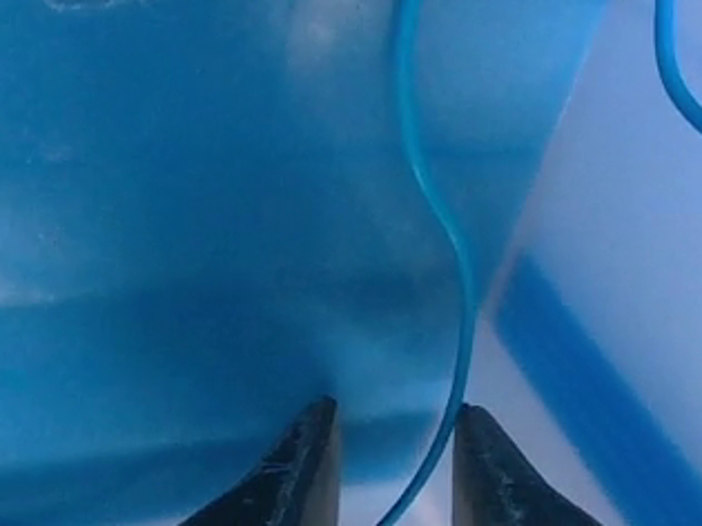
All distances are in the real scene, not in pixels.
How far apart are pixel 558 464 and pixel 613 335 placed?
0.02 meters

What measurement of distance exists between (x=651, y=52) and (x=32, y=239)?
81 millimetres

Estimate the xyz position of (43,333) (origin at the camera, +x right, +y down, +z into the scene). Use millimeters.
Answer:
(-40, 9, 128)

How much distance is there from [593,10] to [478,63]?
1.7cm

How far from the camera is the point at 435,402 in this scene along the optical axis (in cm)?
16.2

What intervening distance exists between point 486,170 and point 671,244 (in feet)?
0.10

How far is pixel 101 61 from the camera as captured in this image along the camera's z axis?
108 millimetres

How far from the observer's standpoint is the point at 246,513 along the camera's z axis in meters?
0.10

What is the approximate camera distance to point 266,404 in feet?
0.50

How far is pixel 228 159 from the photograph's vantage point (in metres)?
0.12

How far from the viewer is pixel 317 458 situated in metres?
0.13

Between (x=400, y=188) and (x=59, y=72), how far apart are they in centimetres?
4.9

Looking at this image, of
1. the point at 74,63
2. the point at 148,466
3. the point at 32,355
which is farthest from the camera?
the point at 148,466

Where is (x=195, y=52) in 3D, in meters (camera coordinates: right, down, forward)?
(-0.017, -0.024, 0.111)

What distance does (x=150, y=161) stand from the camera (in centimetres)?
11.8

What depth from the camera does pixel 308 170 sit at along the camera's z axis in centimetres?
12.8

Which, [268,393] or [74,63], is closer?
[74,63]

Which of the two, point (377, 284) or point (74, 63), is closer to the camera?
point (74, 63)

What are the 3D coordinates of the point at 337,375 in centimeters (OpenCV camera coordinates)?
(-0.2, 1.8, 15.2)

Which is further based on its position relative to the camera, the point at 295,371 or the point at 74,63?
the point at 295,371

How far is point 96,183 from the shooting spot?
11.8cm

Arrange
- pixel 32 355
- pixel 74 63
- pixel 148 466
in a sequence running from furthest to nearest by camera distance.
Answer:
pixel 148 466 → pixel 32 355 → pixel 74 63
